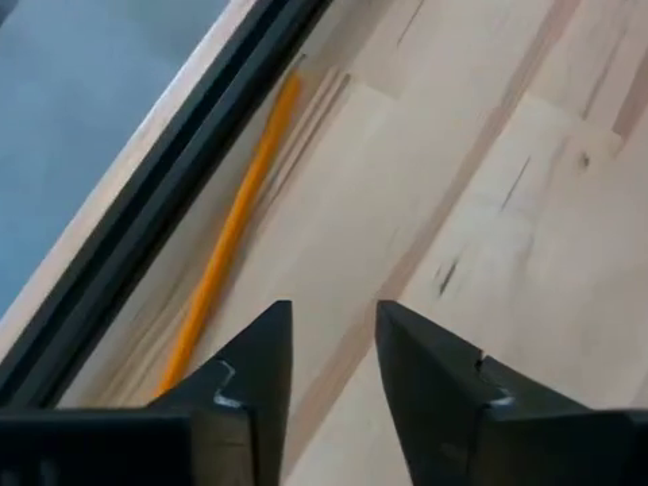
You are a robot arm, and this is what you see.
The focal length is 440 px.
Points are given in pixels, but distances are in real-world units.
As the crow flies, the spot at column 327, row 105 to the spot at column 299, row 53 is 3.1cm.
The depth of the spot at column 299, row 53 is 20.2cm.
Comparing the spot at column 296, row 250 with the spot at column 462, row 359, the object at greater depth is the spot at column 296, row 250.
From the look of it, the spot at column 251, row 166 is 18.7cm from the camera.
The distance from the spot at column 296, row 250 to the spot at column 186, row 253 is 4.8cm.
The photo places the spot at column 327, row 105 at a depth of 19.6cm.
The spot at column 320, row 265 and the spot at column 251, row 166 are 5.2cm apart.
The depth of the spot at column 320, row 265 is 18.1cm.
